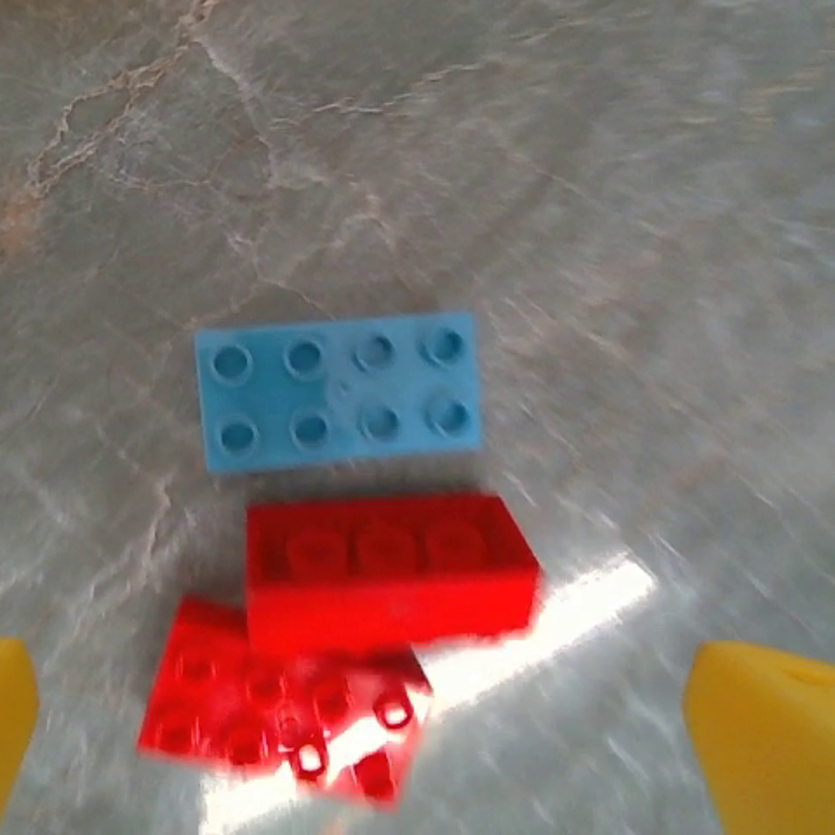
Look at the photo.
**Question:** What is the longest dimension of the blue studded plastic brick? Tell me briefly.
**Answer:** Around 2.5 in long.

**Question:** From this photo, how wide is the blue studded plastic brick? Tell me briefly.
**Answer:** Probably around 1.2 in.

